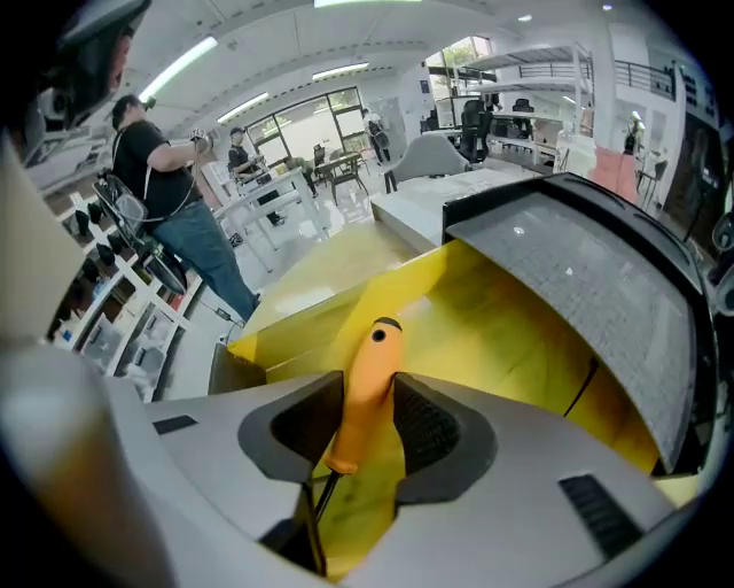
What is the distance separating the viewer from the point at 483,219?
0.390 ft

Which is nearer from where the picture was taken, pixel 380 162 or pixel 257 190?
pixel 257 190

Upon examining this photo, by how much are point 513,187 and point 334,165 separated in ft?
8.958

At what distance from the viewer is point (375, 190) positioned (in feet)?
9.169

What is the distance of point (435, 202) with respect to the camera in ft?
0.699

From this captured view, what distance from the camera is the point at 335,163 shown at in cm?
216.4

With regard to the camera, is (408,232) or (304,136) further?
(304,136)

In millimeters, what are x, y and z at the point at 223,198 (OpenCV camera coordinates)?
(-3933, -2447, 3577)

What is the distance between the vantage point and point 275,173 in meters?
1.362

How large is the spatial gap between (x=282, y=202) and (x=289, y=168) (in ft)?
8.203

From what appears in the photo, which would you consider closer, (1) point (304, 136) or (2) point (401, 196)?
(2) point (401, 196)

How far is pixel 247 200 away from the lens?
120.7cm

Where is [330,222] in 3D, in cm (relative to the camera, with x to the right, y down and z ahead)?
(-52.8, -93.0, 232.3)

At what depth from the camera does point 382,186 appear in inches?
111.73

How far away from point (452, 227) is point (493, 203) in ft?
0.169

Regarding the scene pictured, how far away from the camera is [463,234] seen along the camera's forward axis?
0.113m

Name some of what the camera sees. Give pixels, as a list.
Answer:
- orange handle (368, 386)
- open yellow box (505, 334)

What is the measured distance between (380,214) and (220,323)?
198.5 centimetres
